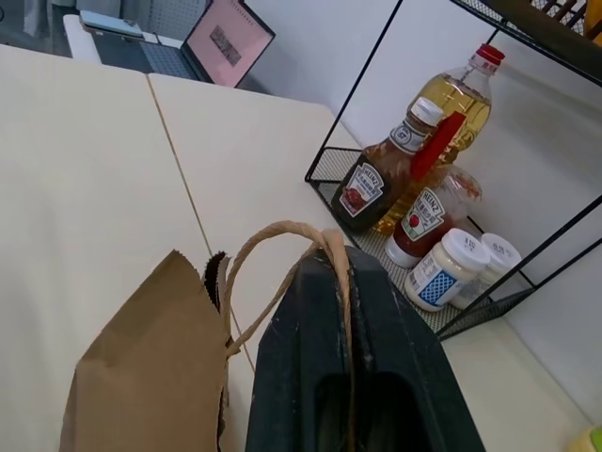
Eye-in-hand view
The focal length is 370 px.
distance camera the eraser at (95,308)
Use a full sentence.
I can't tell, because I don't see any eraser.
depth from camera for the spot at pixel (308,212)
Use a full sentence.
The estimated depth of the spot at pixel (308,212) from the camera is 0.519m.
What's the camera depth reading for the spot at pixel (562,404)? Use a full sentence.
The spot at pixel (562,404) has a depth from the camera of 0.452m.
